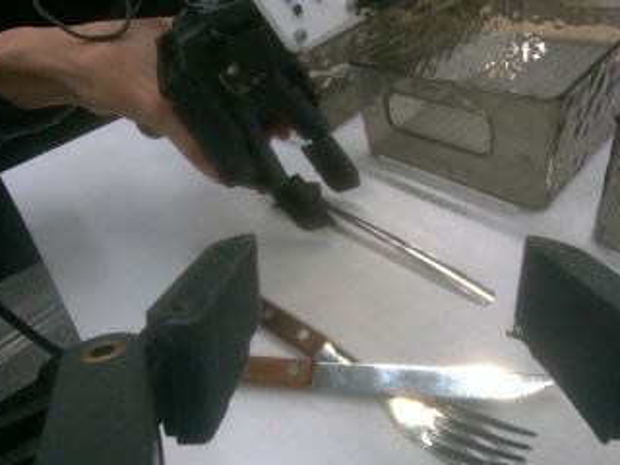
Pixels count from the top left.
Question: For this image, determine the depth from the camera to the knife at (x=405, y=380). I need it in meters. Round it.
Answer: 0.19 m.

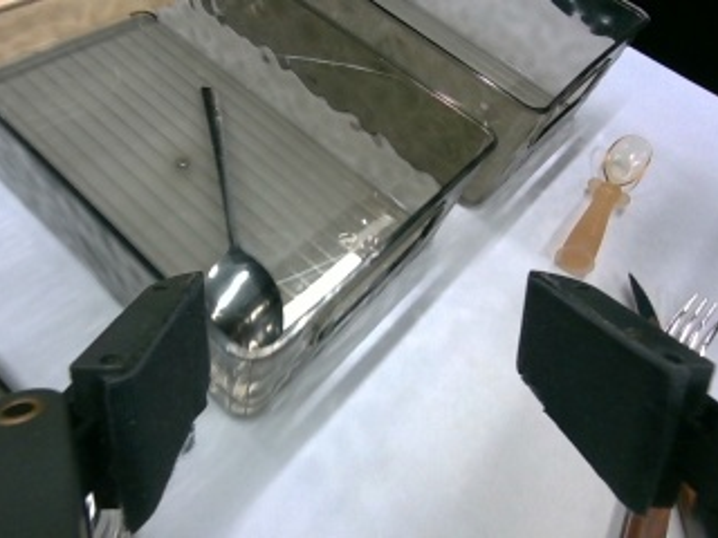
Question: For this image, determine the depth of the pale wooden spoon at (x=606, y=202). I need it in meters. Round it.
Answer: 0.32 m.

